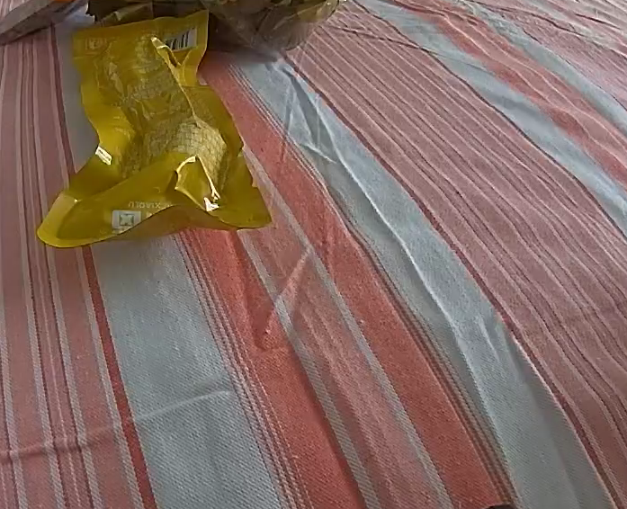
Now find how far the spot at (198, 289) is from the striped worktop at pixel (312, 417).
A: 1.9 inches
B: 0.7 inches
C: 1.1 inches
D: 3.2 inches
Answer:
A: 1.9 inches
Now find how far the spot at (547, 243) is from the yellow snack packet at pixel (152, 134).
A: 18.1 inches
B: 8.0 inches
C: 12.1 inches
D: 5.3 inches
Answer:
D: 5.3 inches
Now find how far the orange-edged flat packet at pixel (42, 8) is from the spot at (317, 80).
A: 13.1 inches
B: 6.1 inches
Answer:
B: 6.1 inches
